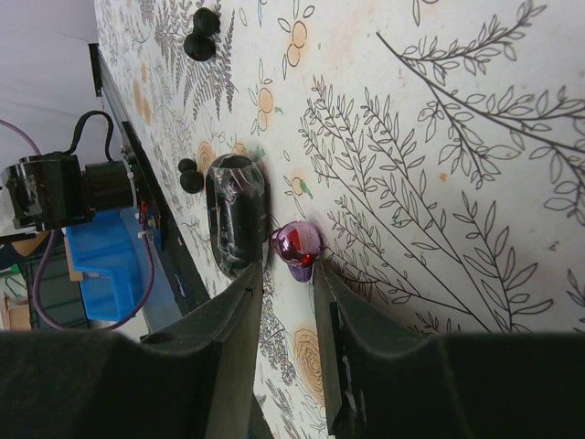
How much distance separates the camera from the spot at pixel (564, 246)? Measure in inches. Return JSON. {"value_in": 2.9}
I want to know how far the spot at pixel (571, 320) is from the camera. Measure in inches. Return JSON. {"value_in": 3.0}
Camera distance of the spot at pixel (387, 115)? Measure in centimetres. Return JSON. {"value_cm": 10.6}
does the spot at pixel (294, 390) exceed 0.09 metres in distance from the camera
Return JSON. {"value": true}
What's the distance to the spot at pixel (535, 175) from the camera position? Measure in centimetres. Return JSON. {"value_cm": 7.6}
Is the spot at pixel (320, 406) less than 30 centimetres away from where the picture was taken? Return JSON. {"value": true}
